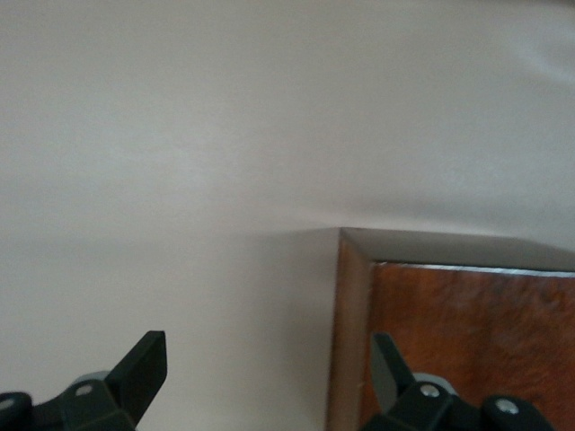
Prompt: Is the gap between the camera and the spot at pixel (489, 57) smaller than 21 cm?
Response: no

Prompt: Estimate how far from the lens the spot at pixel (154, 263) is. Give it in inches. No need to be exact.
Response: 20

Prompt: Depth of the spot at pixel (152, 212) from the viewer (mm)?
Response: 511

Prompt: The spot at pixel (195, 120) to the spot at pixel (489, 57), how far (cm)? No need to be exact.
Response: 42

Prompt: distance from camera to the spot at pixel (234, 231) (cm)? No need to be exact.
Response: 51

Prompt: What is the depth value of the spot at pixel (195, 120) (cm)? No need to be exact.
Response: 50

